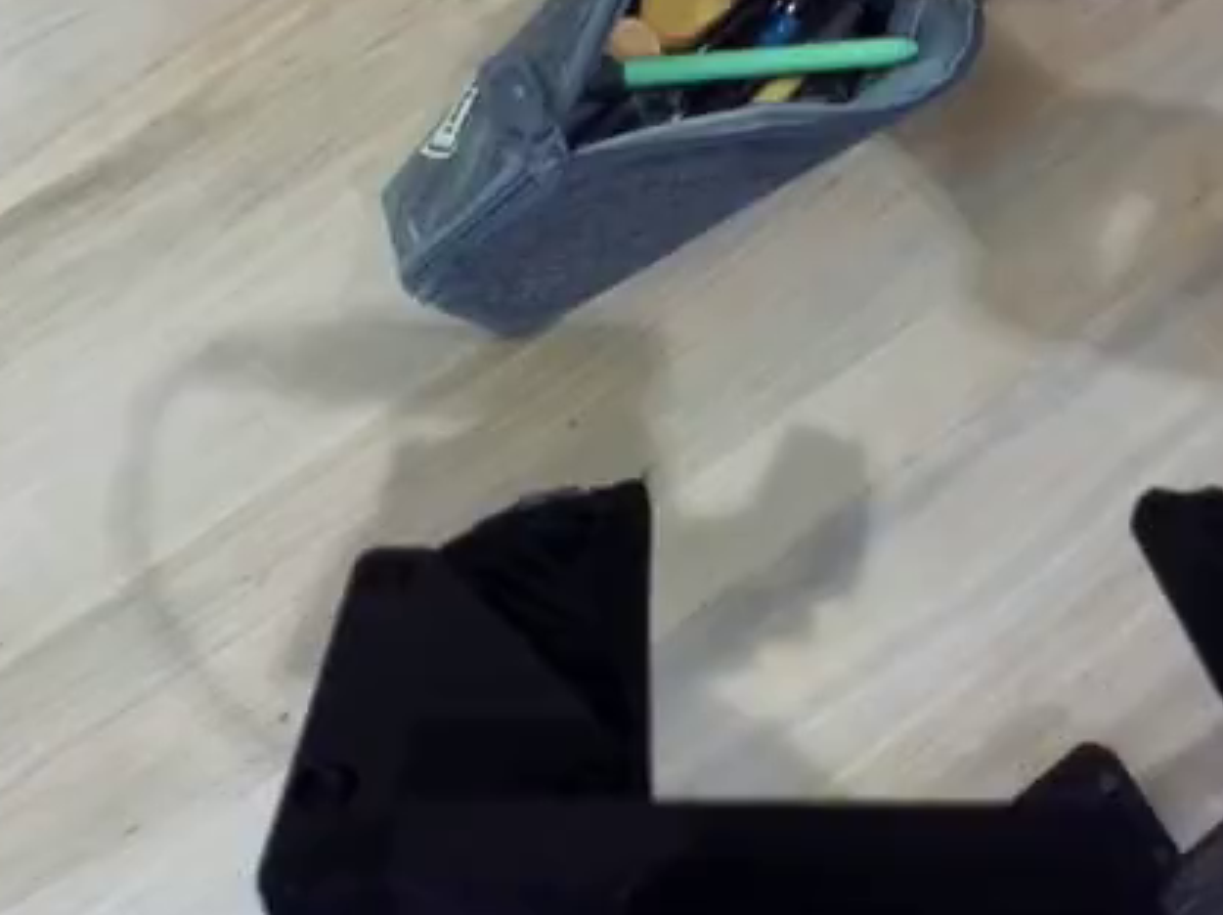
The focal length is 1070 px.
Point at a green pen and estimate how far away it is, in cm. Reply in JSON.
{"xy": [772, 60], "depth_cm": 38.9}
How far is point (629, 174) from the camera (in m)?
0.352
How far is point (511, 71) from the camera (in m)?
0.334
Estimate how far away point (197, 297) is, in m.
0.403
